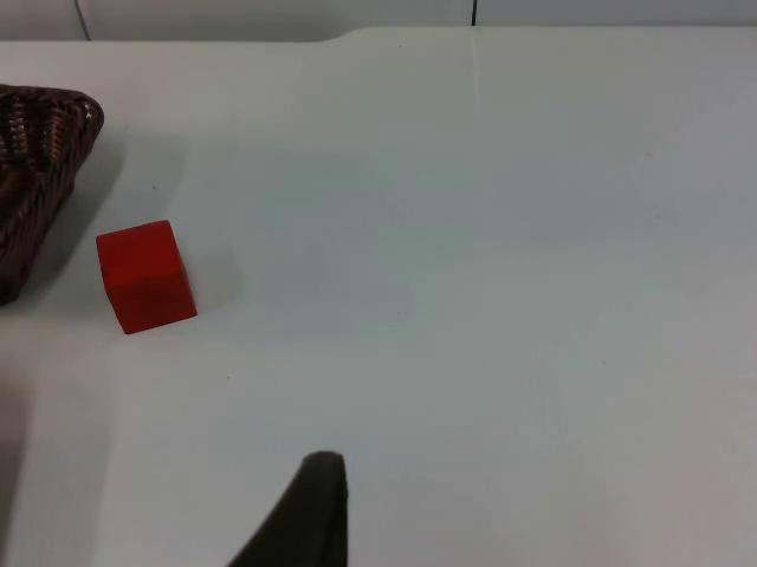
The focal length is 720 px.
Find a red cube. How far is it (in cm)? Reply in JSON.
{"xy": [146, 275], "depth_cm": 45.5}
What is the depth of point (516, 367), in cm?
46.5
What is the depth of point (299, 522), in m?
0.090
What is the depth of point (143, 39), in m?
0.756
